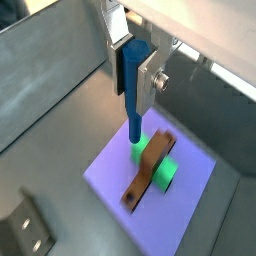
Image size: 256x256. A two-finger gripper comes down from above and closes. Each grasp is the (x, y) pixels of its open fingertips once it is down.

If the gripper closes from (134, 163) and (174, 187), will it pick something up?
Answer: Yes

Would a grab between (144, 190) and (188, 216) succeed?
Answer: No

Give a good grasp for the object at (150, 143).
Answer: [[137, 158], [177, 179]]

